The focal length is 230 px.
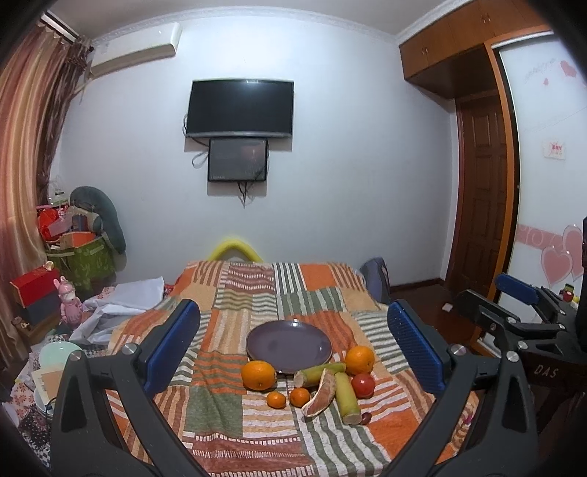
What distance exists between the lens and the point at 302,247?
5.495 feet

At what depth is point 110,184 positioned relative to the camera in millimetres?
1248

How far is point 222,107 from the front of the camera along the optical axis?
4.160 ft

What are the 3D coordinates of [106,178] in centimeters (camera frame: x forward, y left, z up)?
(122.8, 143.8, 44.3)

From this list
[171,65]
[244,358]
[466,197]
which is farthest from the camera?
[466,197]

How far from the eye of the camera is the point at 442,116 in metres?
1.69

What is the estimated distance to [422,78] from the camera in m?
1.40

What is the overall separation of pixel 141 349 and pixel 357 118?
184.4 cm

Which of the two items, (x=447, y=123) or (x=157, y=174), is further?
(x=447, y=123)

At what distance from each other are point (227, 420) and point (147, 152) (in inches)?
65.16

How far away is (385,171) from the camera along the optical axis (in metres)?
1.68

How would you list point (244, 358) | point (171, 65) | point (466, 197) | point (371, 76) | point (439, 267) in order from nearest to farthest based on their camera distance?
point (244, 358), point (171, 65), point (371, 76), point (466, 197), point (439, 267)

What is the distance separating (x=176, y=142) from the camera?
131.9 centimetres

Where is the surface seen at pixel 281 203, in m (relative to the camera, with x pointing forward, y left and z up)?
(1.568, 0.095, 0.235)

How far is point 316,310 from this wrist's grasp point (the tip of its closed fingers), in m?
0.55

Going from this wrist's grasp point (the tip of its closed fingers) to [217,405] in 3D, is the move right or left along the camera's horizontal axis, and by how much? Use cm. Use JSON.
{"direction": "left", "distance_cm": 13.0}

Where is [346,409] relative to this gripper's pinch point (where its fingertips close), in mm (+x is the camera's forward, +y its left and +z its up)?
(150, -85, -247)

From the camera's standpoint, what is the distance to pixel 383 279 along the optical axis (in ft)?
5.24

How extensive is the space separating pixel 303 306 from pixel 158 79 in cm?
182.1

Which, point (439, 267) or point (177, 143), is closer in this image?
point (177, 143)

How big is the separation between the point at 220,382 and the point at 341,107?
1780 mm

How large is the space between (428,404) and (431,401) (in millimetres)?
11

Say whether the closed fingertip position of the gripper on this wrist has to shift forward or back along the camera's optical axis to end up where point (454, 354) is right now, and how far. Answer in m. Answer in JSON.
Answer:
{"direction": "back", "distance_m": 0.068}

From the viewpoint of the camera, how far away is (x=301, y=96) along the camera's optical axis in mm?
1423

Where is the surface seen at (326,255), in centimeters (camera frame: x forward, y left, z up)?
(172.9, -24.4, -14.6)

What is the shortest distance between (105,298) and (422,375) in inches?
47.50

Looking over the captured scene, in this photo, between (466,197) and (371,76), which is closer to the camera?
(371,76)
